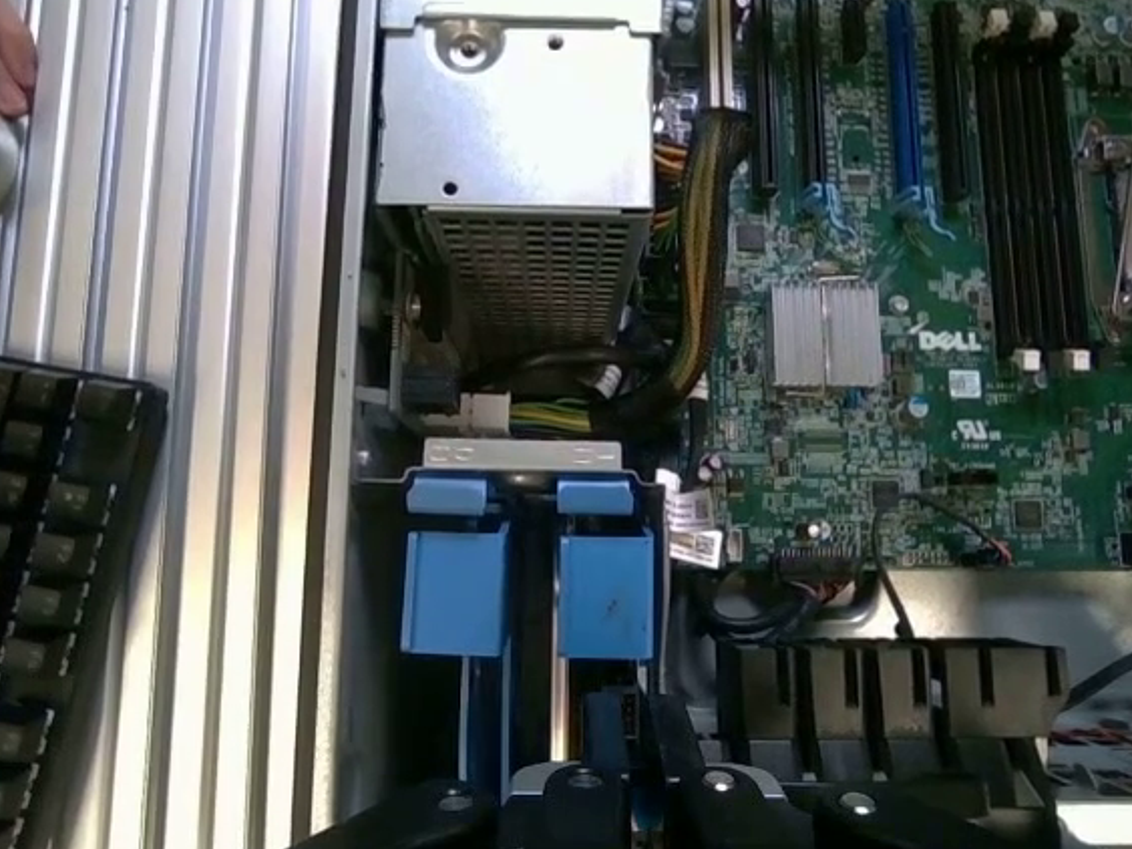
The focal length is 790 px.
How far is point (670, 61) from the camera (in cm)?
33.9
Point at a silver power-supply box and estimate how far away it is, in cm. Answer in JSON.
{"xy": [521, 27], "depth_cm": 18.3}
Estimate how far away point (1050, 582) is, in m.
0.319
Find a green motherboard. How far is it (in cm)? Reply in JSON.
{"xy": [1066, 459], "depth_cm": 31.8}
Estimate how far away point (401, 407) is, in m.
0.193
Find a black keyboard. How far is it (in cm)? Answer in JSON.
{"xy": [43, 453], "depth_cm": 29.6}
